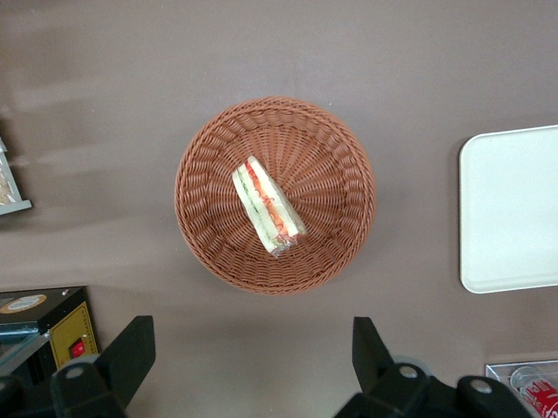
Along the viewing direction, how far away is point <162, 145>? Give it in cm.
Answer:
53.2 centimeters.
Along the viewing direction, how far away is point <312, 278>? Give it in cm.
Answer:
52.2 centimeters.
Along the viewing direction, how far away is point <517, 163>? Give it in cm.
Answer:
52.7 centimeters.
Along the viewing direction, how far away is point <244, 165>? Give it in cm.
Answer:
50.1 centimeters.
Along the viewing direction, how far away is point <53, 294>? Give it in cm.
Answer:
55.0 centimeters.
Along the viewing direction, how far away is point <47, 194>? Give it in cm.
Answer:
55.2 centimeters.
